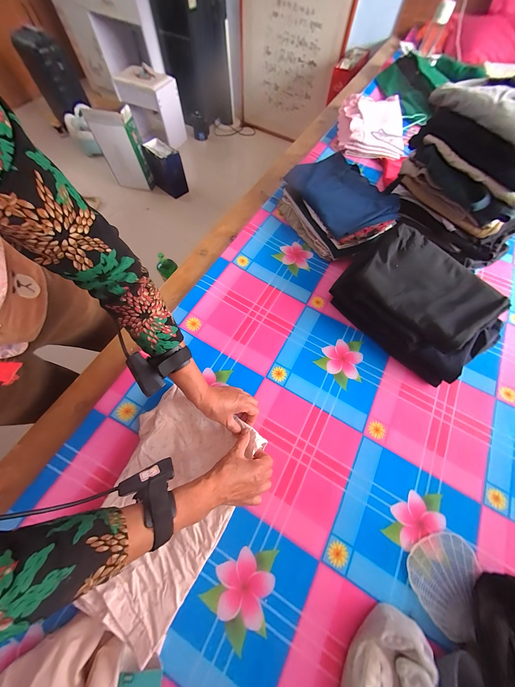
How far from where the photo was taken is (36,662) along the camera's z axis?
30.4 centimetres

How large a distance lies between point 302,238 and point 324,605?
0.840 metres

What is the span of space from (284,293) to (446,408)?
1.570 ft

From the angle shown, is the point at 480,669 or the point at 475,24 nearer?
the point at 480,669

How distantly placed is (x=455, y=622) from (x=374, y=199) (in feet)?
3.020

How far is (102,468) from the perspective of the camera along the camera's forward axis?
0.422m

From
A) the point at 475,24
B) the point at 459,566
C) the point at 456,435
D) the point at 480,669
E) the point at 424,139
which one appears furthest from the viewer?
the point at 475,24

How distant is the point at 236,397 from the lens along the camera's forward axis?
1.351 ft

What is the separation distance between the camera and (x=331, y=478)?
44.0cm

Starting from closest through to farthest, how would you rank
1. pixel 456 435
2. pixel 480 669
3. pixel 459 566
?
1. pixel 480 669
2. pixel 459 566
3. pixel 456 435

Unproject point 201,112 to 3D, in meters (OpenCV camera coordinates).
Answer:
(-0.486, -2.016, 1.889)

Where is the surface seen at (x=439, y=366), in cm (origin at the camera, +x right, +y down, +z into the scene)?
(40.0, 5.0, 47.6)

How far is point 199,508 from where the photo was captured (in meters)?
0.291

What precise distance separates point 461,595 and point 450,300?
548 mm

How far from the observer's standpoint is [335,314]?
592 mm

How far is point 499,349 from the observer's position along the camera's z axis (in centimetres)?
55.9

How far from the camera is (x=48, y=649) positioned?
1.020 ft

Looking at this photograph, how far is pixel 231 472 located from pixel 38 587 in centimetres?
21.1

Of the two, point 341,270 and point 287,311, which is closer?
point 287,311

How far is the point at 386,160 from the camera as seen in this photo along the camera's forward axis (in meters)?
0.849

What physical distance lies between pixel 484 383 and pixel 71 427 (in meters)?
0.942

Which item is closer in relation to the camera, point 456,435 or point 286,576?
point 286,576

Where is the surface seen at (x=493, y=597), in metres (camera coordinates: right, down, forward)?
(0.389, 0.420, 0.357)
